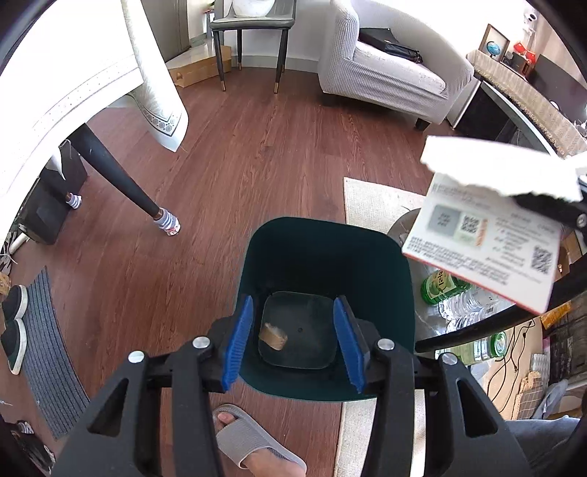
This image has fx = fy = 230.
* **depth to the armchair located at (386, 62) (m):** 0.661
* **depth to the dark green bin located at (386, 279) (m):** 0.330
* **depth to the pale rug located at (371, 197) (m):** 0.708
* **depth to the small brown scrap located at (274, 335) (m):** 0.476
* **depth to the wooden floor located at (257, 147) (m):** 0.771
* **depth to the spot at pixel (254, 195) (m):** 0.666
